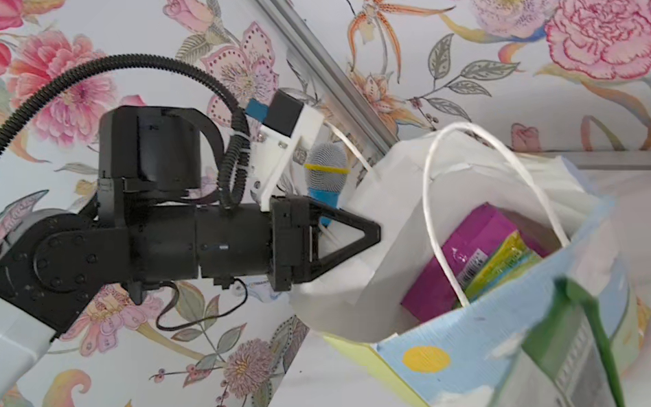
**Question:** How far is the magenta packet at (424,285) from me, looking through this camera in inches?
**Answer:** 17.8in

**Question:** Distance from the blue toy microphone at (325,169) to the magenta packet at (424,285) in inches?
**Answer:** 6.1in

**Question:** What's the distance to the blue toy microphone at (325,169) from the camera position in inches?
**Answer:** 19.6in

